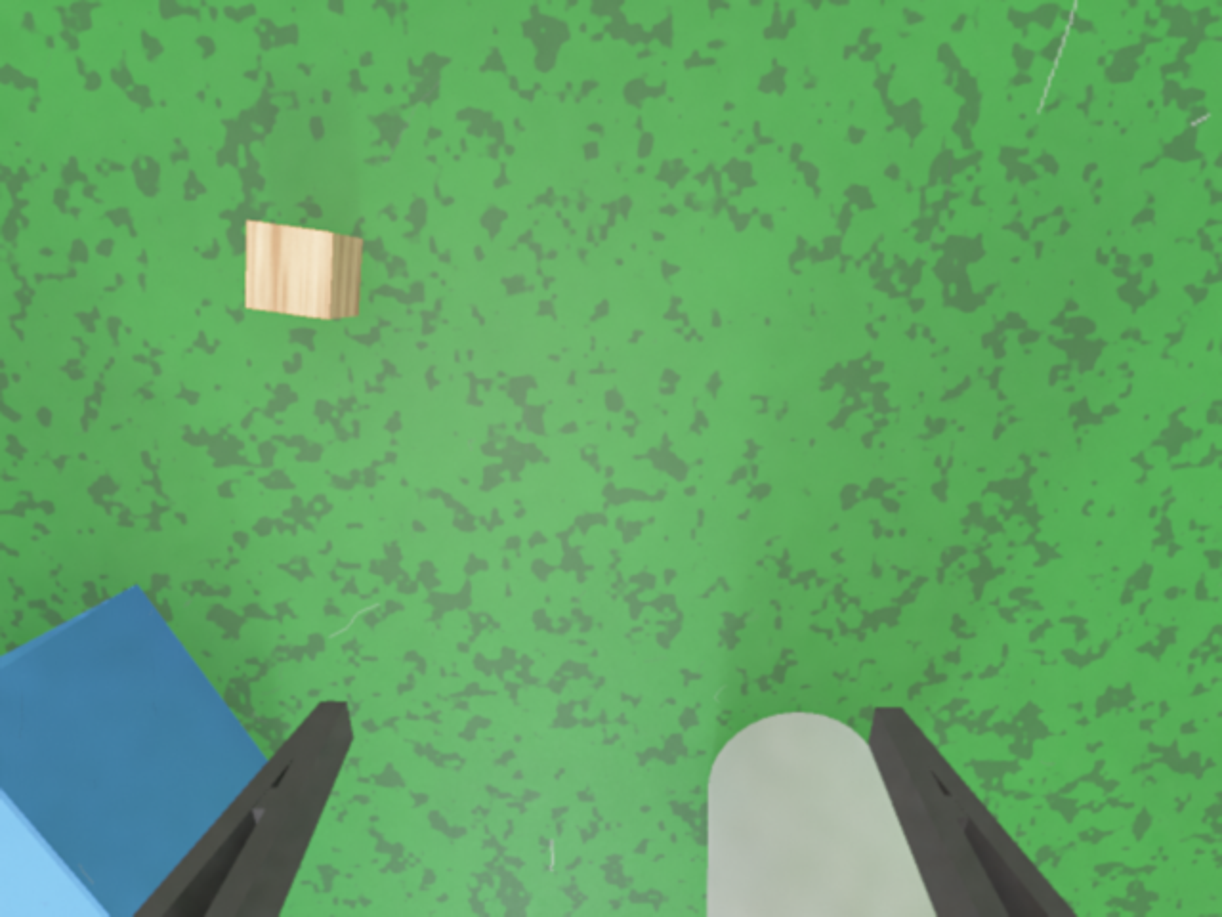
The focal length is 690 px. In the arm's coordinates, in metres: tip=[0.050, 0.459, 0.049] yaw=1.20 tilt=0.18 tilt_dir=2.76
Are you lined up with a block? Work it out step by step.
Block: pixel (302, 272)
Going straight down, the gripper lands at: (612, 511)
Offset right in the image ≈ -0.083 m
Offset up in the image ≈ 0.074 m
Image right, in the arm's axes = (cos(yaw), sin(yaw)) = (cos(1.20), sin(1.20)) = (0.362, 0.932)
Image up, in the arm's axes = (-sin(yaw), cos(yaw)) = (-0.932, 0.362)
Move = offset right · image right + offset up · image up = -0.083 · (0.362, 0.932) + 0.074 · (-0.932, 0.362) = (-0.099, -0.051) m
Goal = tip + move = (0.050, 0.459) + (-0.099, -0.051) = (-0.049, 0.408) m
Distance to move = √((-0.099)² + (-0.051)²) = 0.111 m
Lined up (within 0.02 m)? 0.111 ≥ 0.02, so no
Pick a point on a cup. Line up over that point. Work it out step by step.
Cup: pixel (806, 828)
Going straight down, the gripper lands at: (612, 511)
Offset right in the image ≈ 0.052 m
Offset up in the image ≈ -0.068 m
Image right, in the arm's axes = (cos(yaw), sin(yaw)) = (cos(1.20), sin(1.20)) = (0.362, 0.932)
Image up, in the arm's axes = (-sin(yaw), cos(yaw)) = (-0.932, 0.362)
Move = offset right · image right + offset up · image up = 0.052 · (0.362, 0.932) + (-0.068) · (-0.932, 0.362) = (0.082, 0.024) m
Goal = tip + move = (0.050, 0.459) + (0.082, 0.024) = (0.132, 0.483) m
Distance to move = √(0.082² + 0.024²) = 0.085 m
Lined up to begin with (within 0.02 m)? 0.085 ≥ 0.02, so no
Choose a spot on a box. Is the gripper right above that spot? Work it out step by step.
Box: pixel (109, 763)
Going straight down, the gripper lands at: (612, 511)
Offset right in the image ≈ -0.140 m
Offset up in the image ≈ -0.060 m
Image right, in the arm's axes = (cos(yaw), sin(yaw)) = (cos(1.20), sin(1.20)) = (0.362, 0.932)
Image up, in the arm's axes = (-sin(yaw), cos(yaw)) = (-0.932, 0.362)
Move = offset right · image right + offset up · image up = -0.140 · (0.362, 0.932) + (-0.060) · (-0.932, 0.362) = (0.005, -0.152) m
Goal = tip + move = (0.050, 0.459) + (0.005, -0.152) = (0.055, 0.307) m
Distance to move = √(0.005² + (-0.152)²) = 0.152 m
Lined up (within 0.02 m)? 0.152 ≥ 0.02, so no
